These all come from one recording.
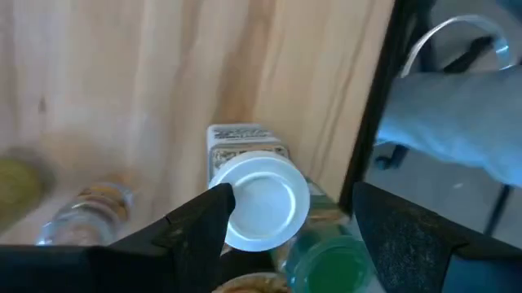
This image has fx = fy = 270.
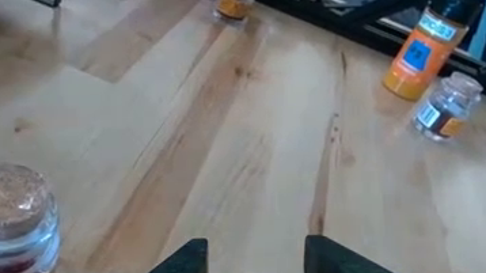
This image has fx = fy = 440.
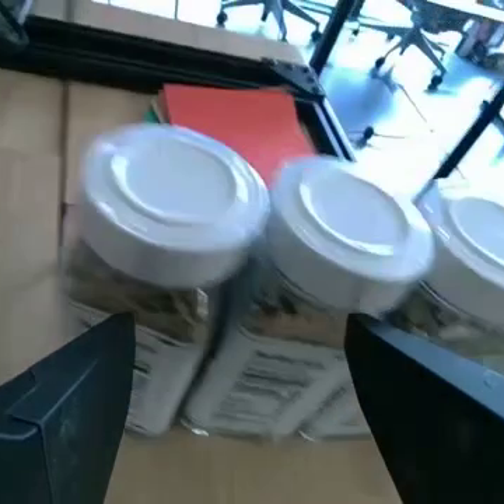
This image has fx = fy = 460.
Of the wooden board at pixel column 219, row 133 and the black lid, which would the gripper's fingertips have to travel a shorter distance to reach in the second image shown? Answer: The wooden board
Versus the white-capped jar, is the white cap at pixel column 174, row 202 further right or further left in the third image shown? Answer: Left
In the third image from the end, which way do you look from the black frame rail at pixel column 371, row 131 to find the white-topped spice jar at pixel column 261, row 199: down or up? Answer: Down
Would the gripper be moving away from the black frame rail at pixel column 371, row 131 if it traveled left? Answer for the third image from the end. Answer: Yes
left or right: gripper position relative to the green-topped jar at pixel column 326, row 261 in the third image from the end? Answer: Left
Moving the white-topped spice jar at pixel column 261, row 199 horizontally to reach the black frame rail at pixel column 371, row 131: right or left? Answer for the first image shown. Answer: Right
